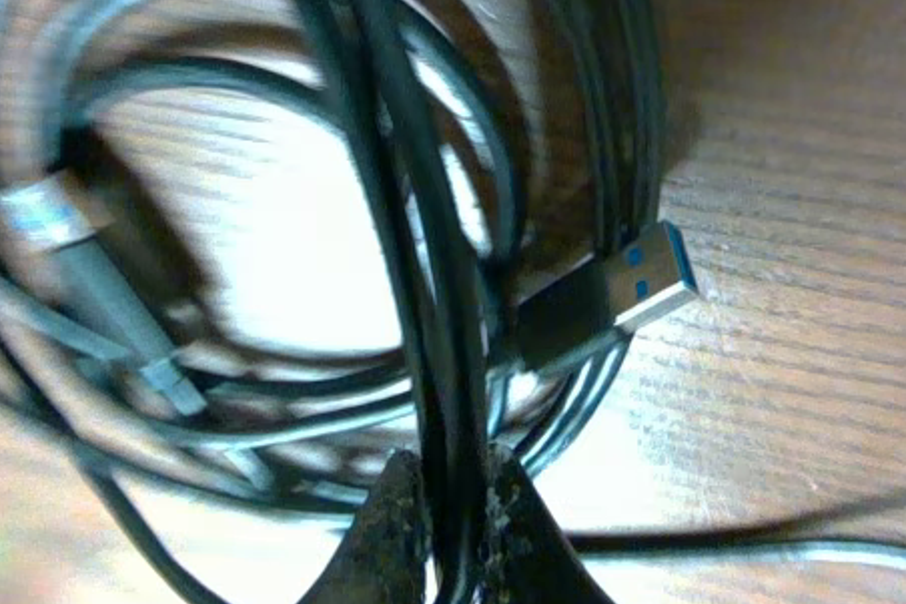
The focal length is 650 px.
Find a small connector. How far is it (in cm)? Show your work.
Location: (626, 289)
Opposite edges: (517, 350), (685, 255)
Apparent size = √((685 - 517)² + (350 - 255)²) = 193 px
Physical size ≈ 3.1 cm
Depth = focal length · physical size / apparent size = 650 · 3.1 / 193 = 10.4 cm
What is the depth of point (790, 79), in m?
0.088
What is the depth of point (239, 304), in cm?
12.9
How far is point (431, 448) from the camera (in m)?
0.096
